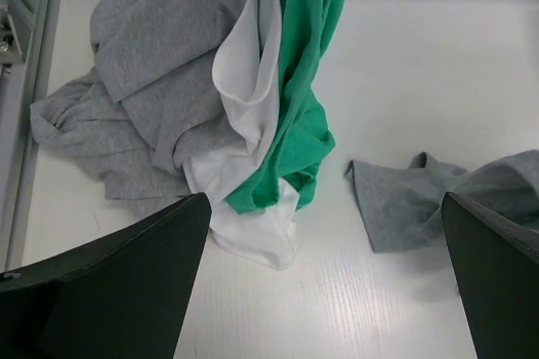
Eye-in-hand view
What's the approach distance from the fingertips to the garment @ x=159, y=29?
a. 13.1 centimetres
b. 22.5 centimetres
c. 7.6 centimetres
b
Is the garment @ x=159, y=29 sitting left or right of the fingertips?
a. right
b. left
b
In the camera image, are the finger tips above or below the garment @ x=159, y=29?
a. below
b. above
a
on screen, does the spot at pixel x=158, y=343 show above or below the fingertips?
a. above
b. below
b
